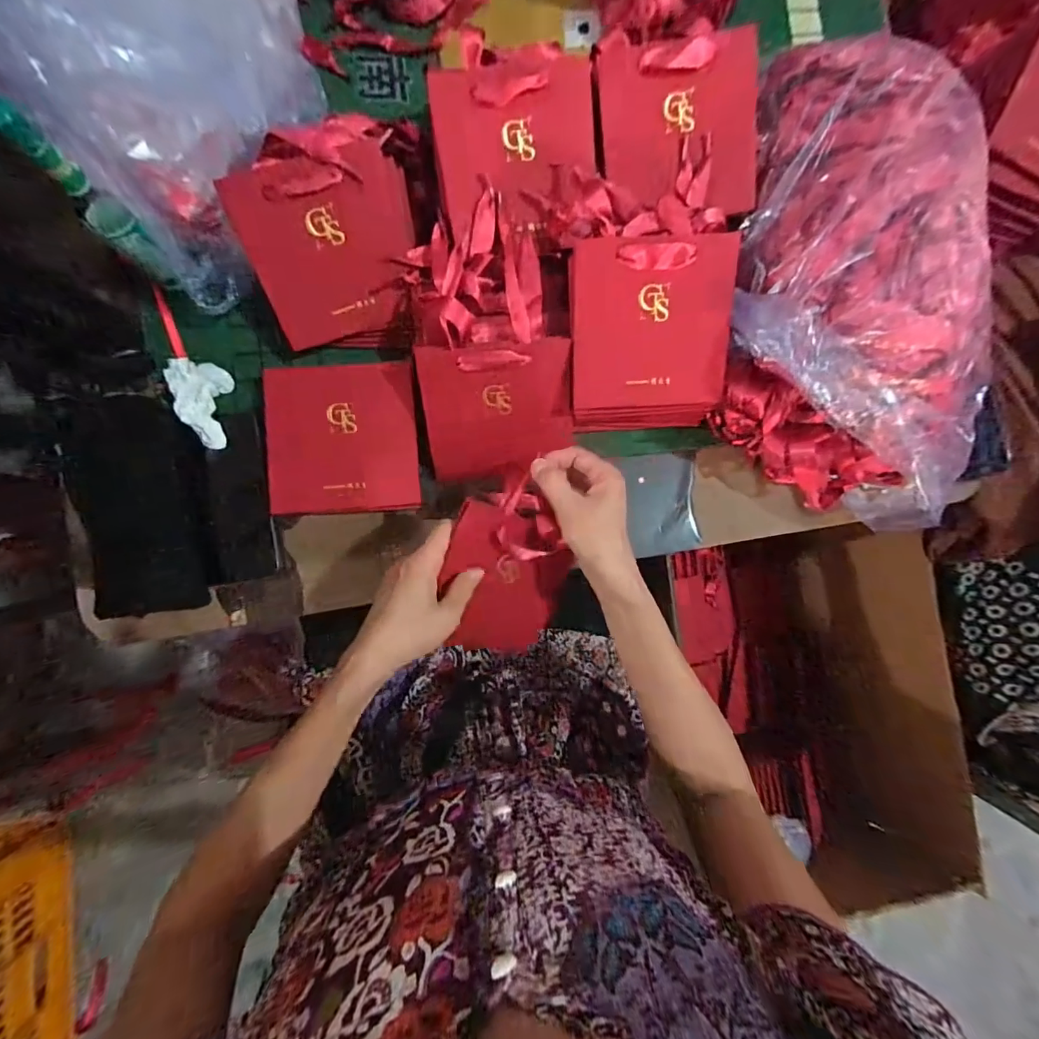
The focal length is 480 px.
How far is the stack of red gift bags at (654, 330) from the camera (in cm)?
43.7
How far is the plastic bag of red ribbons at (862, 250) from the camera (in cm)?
46.7
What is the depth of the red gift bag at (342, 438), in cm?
46.1
